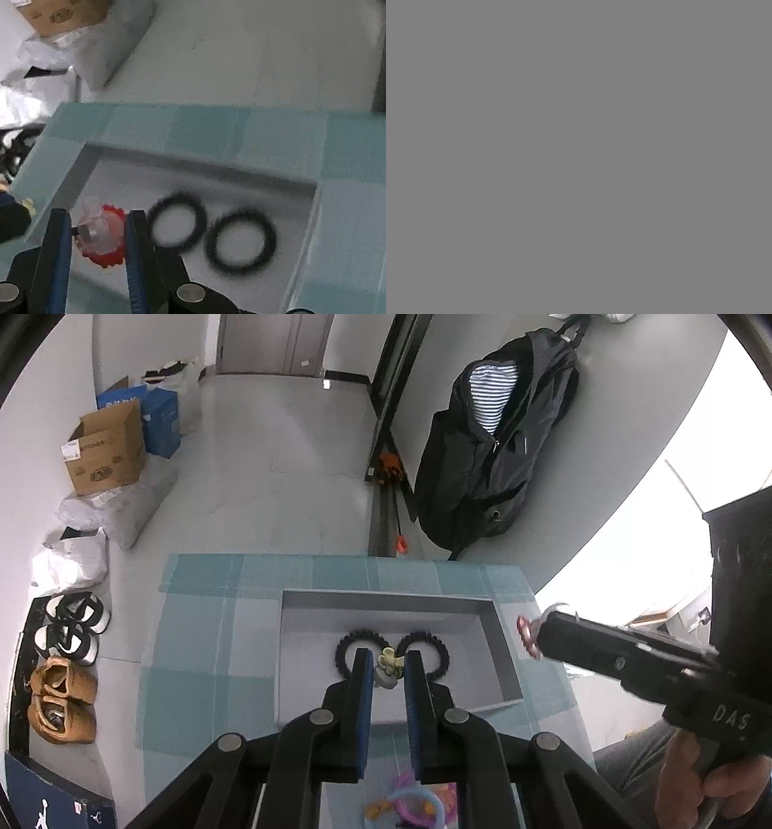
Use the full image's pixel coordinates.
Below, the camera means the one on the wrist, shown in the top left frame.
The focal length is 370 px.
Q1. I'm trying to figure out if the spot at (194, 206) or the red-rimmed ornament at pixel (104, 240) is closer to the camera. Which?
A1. the red-rimmed ornament at pixel (104, 240)

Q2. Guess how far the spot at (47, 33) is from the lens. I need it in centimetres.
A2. ~110.5 cm

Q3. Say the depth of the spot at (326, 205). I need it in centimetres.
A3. ~25.8 cm

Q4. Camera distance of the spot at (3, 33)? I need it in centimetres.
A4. ~105.2 cm

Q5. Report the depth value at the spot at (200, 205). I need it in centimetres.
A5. ~28.3 cm

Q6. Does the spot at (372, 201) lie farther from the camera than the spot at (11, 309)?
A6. yes

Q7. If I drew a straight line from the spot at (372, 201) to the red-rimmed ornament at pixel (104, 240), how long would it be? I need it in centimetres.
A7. ~20.3 cm

